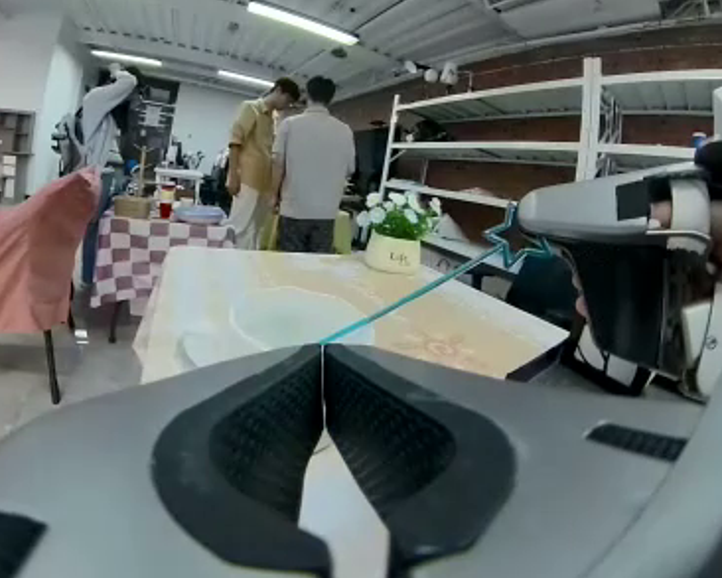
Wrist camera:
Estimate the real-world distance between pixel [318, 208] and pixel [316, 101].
64cm
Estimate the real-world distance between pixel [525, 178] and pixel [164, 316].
283cm
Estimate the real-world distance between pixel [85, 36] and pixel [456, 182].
578cm
